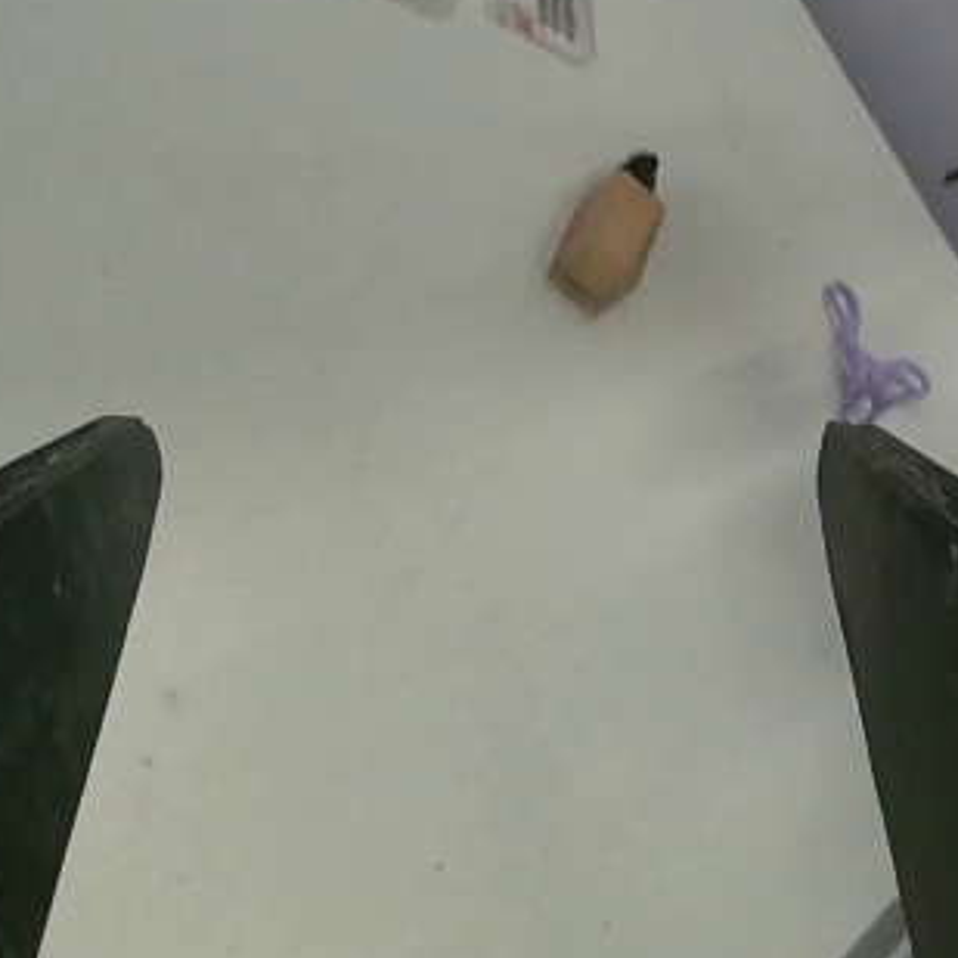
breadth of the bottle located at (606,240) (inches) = 1.5
